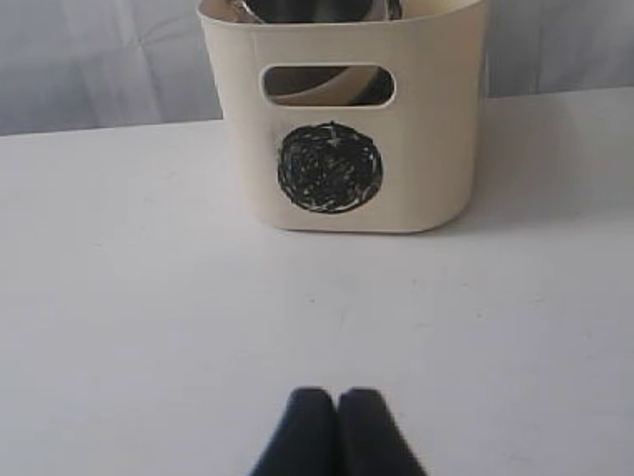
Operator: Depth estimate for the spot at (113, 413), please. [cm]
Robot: about 40.5 centimetres
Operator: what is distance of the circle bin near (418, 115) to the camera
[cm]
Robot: about 47.0 centimetres
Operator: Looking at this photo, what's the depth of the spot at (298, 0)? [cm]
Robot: about 51.5 centimetres
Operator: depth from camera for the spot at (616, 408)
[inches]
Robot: about 14.7 inches
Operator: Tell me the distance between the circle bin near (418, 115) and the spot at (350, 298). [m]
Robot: about 0.113 metres
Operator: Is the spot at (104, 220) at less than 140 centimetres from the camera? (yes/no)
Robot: yes
